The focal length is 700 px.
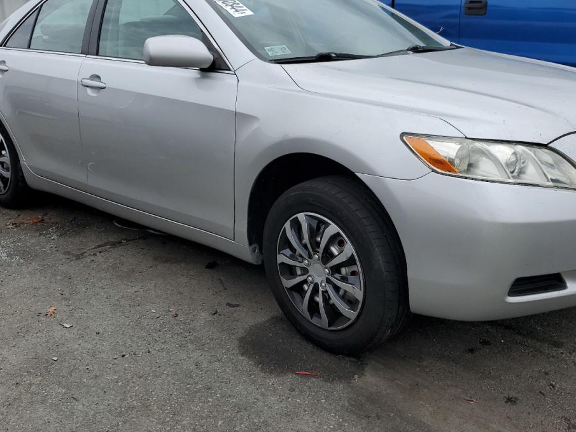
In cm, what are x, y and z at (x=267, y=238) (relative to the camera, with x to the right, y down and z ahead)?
(-9, 10, 311)

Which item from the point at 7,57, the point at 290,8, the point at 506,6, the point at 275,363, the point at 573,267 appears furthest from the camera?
the point at 506,6

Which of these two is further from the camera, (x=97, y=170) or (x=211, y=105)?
(x=97, y=170)

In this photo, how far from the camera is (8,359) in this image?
313cm

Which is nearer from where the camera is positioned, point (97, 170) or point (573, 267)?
point (573, 267)

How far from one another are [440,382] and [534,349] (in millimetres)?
514

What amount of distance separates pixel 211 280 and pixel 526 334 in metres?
1.68

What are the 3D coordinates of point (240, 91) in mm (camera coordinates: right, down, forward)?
(-216, -563, 3164)

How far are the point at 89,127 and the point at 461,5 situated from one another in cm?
375

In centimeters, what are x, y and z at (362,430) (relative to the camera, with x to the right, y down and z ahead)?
(27, 77, 252)

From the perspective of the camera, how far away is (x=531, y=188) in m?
2.44

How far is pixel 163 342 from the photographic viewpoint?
3.22m

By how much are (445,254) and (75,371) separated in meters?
1.62

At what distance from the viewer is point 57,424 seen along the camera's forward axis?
265 cm

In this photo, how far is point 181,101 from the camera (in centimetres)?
341

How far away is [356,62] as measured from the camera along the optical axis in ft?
10.7

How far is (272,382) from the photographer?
112 inches

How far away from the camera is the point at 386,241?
8.73 ft

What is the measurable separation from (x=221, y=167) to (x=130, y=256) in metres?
1.27

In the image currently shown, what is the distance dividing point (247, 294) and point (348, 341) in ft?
3.06

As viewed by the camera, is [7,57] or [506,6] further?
[506,6]

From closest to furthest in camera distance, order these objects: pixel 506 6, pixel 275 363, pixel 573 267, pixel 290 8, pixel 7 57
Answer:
pixel 573 267, pixel 275 363, pixel 290 8, pixel 7 57, pixel 506 6

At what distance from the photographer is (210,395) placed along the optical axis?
2.78m
